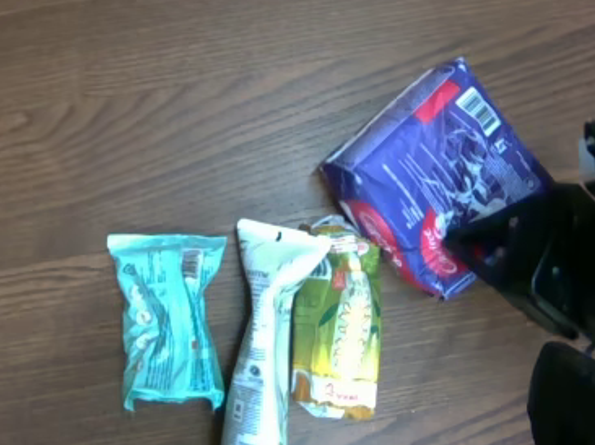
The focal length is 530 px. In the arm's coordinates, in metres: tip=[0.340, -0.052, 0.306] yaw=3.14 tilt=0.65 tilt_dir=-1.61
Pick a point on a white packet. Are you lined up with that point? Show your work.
White packet: at (282, 250)
Spot straight below the gripper: (227, 307)
Offset right in the picture ≈ 0.036 m
Offset up in the picture ≈ 0.040 m
Picture right, in the arm's axes = (cos(yaw), sin(yaw)) = (cos(3.14), sin(3.14)) = (-1.000, 0.002)
Picture up, in the arm's axes = (-sin(yaw), cos(yaw)) = (-0.002, -1.000)
Move = offset right × picture right + offset up × picture up = 0.036 × (-1.000, 0.002) + 0.040 × (-0.002, -1.000) = (-0.036, -0.040) m
Target = tip + move = (0.340, -0.052) + (-0.036, -0.040) = (0.304, -0.092) m
Length of the move = √((-0.036)² + (-0.040)²) = 0.054 m
Lined up (within 0.02 m)? 0.054 ≥ 0.02, so no
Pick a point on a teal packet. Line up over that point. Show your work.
Teal packet: at (166, 263)
Spot straight below the gripper: (227, 307)
Offset right in the picture ≈ -0.045 m
Offset up in the picture ≈ 0.031 m
Picture right, in the arm's axes = (cos(yaw), sin(yaw)) = (cos(3.14), sin(3.14)) = (-1.000, 0.002)
Picture up, in the arm's axes = (-sin(yaw), cos(yaw)) = (-0.002, -1.000)
Move = offset right × picture right + offset up × picture up = -0.045 × (-1.000, 0.002) + 0.031 × (-0.002, -1.000) = (0.045, -0.031) m
Target = tip + move = (0.340, -0.052) + (0.045, -0.031) = (0.385, -0.083) m
Length of the move = √(0.045² + (-0.031)²) = 0.055 m
Lined up before the move (within 0.02 m)? 0.055 ≥ 0.02, so no
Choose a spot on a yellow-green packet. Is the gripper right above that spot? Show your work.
Yellow-green packet: at (335, 343)
Spot straight below the gripper: (227, 307)
Offset right in the picture ≈ 0.073 m
Offset up in the picture ≈ -0.022 m
Picture right, in the arm's axes = (cos(yaw), sin(yaw)) = (cos(3.14), sin(3.14)) = (-1.000, 0.002)
Picture up, in the arm's axes = (-sin(yaw), cos(yaw)) = (-0.002, -1.000)
Move = offset right × picture right + offset up × picture up = 0.073 × (-1.000, 0.002) + (-0.022) × (-0.002, -1.000) = (-0.073, 0.022) m
Target = tip + move = (0.340, -0.052) + (-0.073, 0.022) = (0.267, -0.030) m
Length of the move = √((-0.073)² + 0.022²) = 0.076 m
Lined up (within 0.02 m)? 0.076 ≥ 0.02, so no
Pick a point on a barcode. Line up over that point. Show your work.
Barcode: at (470, 101)
Spot straight below the gripper: (227, 307)
Offset right in the picture ≈ 0.170 m
Offset up in the picture ≈ 0.146 m
Picture right, in the arm's axes = (cos(yaw), sin(yaw)) = (cos(3.14), sin(3.14)) = (-1.000, 0.002)
Picture up, in the arm's axes = (-sin(yaw), cos(yaw)) = (-0.002, -1.000)
Move = offset right × picture right + offset up × picture up = 0.170 × (-1.000, 0.002) + 0.146 × (-0.002, -1.000) = (-0.170, -0.146) m
Target = tip + move = (0.340, -0.052) + (-0.170, -0.146) = (0.170, -0.198) m
Length of the move = √((-0.170)² + (-0.146)²) = 0.224 m
Lined up before the move (within 0.02 m)? 0.224 ≥ 0.02, so no
